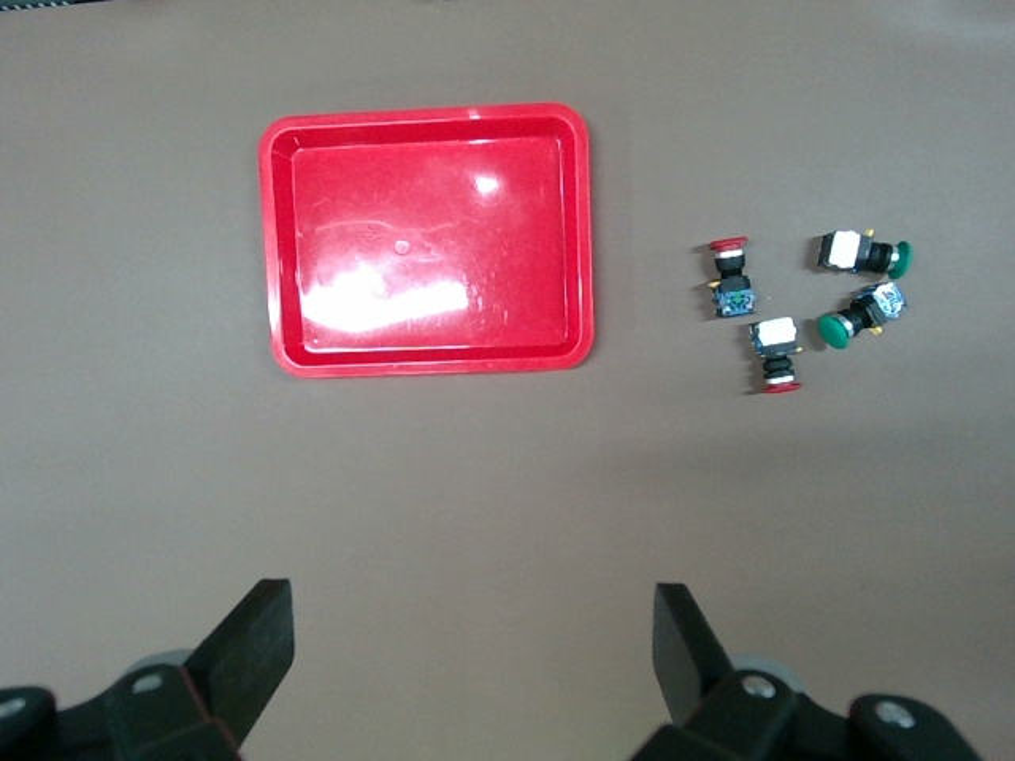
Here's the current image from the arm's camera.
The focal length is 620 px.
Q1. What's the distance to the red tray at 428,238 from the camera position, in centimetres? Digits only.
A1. 64.9

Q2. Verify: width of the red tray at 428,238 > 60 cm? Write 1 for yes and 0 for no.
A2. 0

